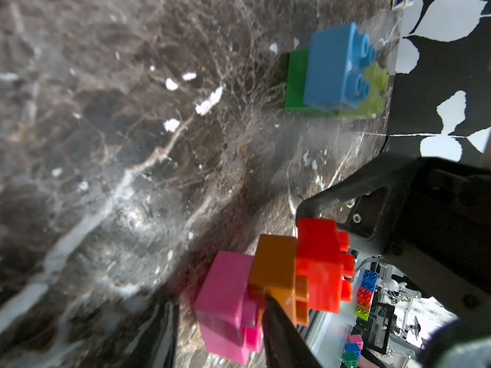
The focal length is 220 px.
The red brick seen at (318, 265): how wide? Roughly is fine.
3 cm
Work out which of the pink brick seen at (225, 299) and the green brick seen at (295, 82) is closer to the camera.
the pink brick
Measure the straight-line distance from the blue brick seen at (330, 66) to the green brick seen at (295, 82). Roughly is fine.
3 cm
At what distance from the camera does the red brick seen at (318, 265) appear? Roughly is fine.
10 cm
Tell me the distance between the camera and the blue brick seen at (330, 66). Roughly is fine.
10 cm
